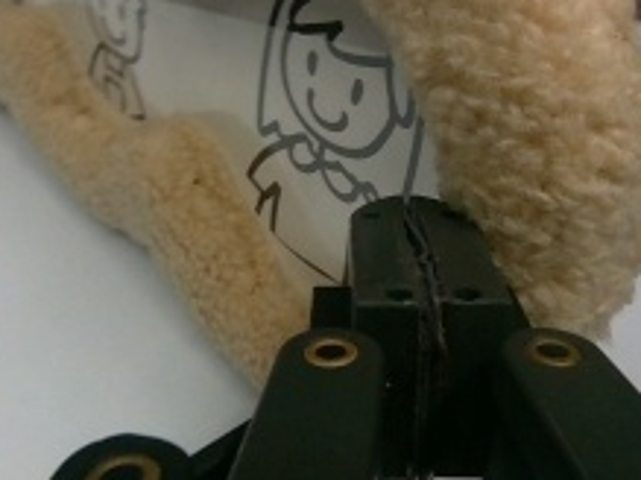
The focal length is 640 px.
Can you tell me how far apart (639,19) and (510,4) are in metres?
0.11

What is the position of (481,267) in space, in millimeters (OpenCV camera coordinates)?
(22, 4, 85)

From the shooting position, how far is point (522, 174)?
0.09 m

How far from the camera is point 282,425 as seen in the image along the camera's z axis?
62 mm

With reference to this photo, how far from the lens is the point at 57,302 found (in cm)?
18.5

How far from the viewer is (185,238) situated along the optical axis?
0.17m

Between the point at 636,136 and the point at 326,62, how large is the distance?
6.8 cm

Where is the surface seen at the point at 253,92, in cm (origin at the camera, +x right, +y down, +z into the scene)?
(-1.7, -3.7, 16.1)

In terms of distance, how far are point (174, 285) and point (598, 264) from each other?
0.381 feet

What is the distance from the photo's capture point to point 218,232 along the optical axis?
16.9cm

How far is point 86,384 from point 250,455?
0.405 feet

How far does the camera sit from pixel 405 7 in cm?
8.7

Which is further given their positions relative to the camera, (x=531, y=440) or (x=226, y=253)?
(x=226, y=253)

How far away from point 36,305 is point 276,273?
7.3 cm

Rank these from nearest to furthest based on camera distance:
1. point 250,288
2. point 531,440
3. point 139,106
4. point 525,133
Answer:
point 531,440 < point 525,133 < point 250,288 < point 139,106

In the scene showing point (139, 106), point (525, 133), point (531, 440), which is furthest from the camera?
point (139, 106)

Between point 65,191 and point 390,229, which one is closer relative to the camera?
point 390,229

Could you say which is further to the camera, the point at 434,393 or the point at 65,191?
the point at 65,191

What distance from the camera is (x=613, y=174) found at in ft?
0.28

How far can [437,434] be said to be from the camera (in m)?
0.08

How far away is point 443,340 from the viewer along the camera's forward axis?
79mm

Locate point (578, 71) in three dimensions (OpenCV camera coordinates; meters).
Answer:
(0.034, -0.022, 0.083)
